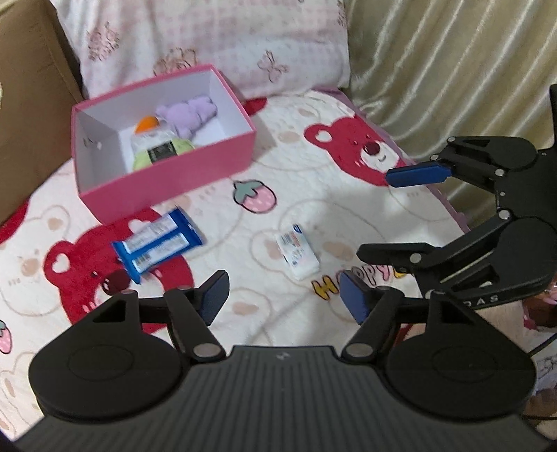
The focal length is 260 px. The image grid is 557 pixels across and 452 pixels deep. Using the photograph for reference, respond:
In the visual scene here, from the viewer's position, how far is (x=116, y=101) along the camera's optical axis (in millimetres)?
376

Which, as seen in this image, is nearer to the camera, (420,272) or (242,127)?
(420,272)

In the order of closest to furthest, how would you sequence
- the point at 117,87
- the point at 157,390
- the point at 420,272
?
the point at 157,390 → the point at 420,272 → the point at 117,87

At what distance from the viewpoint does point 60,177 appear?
367 mm

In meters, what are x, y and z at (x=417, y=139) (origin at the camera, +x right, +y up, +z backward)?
(0.470, 0.258, -0.783)

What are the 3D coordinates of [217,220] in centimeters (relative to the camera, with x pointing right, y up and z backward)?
(-10.3, -0.9, -41.6)

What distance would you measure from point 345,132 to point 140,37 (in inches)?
19.06

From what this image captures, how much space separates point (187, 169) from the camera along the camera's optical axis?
1.224 feet

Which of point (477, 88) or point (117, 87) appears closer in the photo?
point (117, 87)

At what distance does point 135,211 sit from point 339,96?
54.9 centimetres

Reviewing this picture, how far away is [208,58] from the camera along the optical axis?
449 millimetres

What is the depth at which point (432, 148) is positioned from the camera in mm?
751

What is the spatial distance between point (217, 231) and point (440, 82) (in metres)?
0.77

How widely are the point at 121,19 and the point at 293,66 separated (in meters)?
0.39

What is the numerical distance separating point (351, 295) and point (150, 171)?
310 millimetres

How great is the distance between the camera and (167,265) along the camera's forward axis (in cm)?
36.7

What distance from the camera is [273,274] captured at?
0.39 metres

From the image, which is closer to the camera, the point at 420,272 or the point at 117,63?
the point at 420,272

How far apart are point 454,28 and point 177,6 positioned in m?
0.72

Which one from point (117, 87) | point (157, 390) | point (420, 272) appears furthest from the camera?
point (117, 87)

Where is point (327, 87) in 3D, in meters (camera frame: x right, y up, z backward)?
(0.122, 0.329, -0.611)

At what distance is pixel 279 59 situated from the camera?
508mm

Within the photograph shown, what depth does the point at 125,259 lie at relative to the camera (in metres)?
0.33
